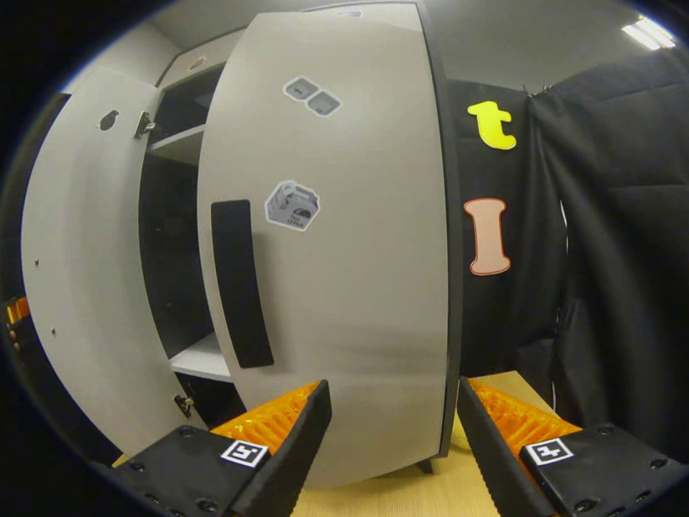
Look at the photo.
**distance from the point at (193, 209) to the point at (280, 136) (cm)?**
45.1 centimeters

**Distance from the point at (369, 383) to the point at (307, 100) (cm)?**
32.1 centimeters

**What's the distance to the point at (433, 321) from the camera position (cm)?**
24.9 centimeters

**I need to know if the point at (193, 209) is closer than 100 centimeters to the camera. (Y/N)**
Y

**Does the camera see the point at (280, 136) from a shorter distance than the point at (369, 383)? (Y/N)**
Y

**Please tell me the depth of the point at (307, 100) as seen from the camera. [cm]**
20.5 centimeters

